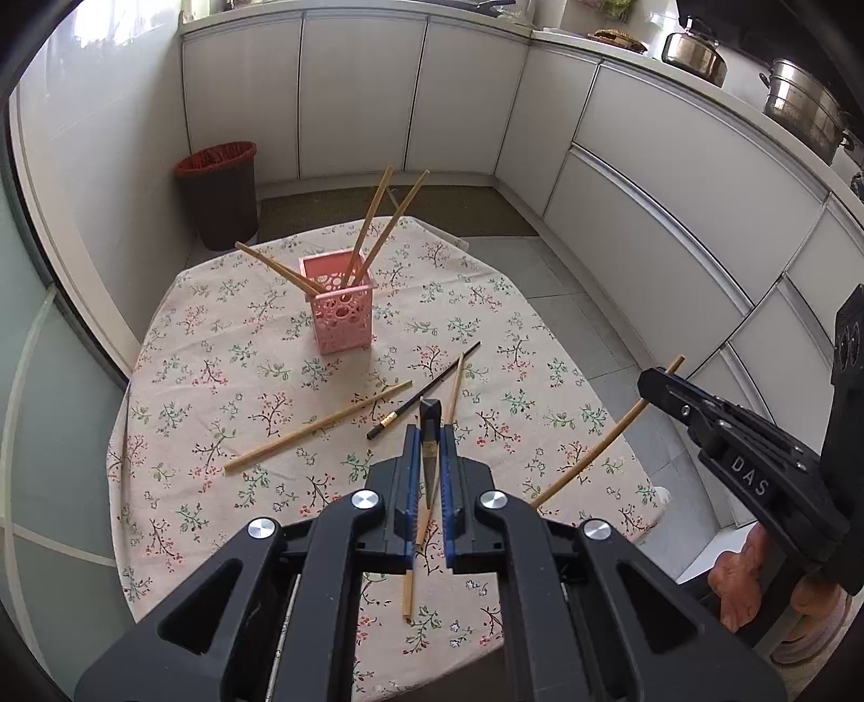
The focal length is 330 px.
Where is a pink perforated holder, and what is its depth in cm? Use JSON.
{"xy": [340, 313], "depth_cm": 36.2}
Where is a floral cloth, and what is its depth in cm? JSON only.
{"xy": [229, 373], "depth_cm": 36.1}
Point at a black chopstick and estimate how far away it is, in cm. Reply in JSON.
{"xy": [394, 415], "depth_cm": 36.1}
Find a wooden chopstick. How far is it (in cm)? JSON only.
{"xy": [328, 420], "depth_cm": 34.6}
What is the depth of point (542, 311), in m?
0.914
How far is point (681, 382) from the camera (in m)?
0.145
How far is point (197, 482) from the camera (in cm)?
27.3
